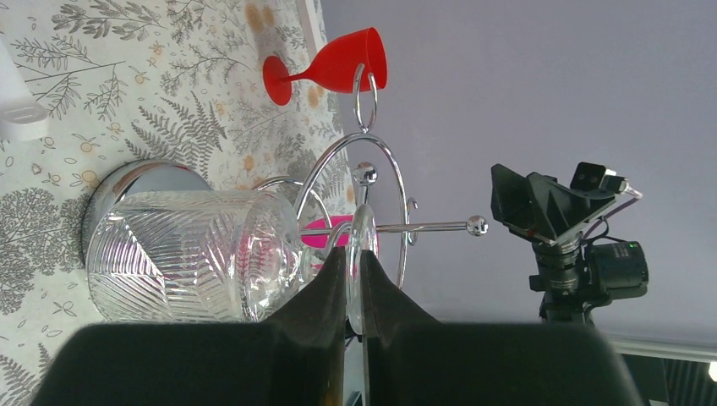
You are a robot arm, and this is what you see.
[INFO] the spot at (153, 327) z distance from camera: 3.3cm
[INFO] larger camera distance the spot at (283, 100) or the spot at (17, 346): the spot at (283, 100)
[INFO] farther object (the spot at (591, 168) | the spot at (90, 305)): the spot at (591, 168)
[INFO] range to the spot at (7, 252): 25.0cm
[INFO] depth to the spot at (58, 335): 27.7cm
